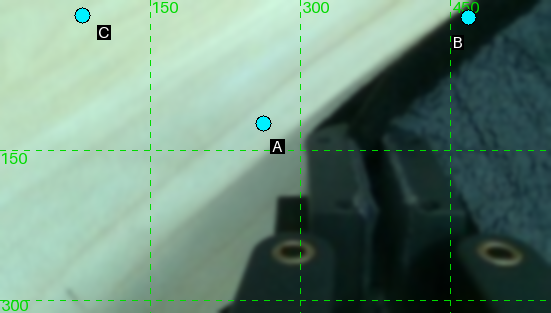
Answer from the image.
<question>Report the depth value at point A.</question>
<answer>It's roughly 0.138 meters from the lens.</answer>
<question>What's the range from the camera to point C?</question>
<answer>Looks like 0.147 meters.</answer>
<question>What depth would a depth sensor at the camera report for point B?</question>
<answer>Looks like 0.152 meters.</answer>
